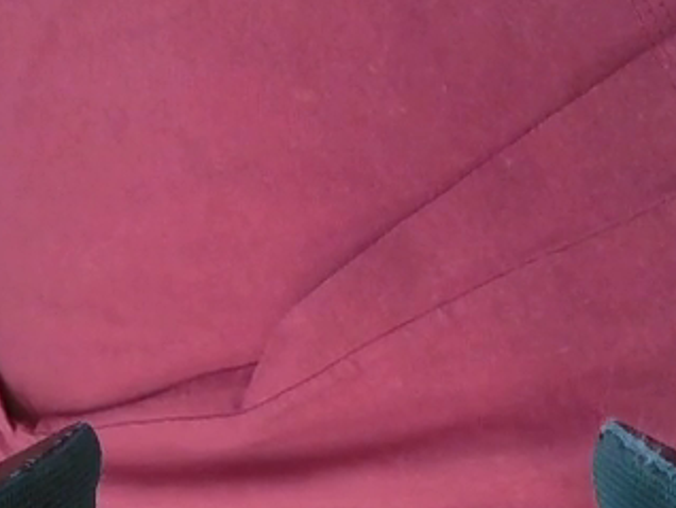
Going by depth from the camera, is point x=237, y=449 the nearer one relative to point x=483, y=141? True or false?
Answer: False
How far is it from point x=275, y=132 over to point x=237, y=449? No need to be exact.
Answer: 136 mm
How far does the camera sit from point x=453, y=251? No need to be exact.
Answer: 264 mm
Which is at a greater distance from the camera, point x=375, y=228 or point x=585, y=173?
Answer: Point x=375, y=228
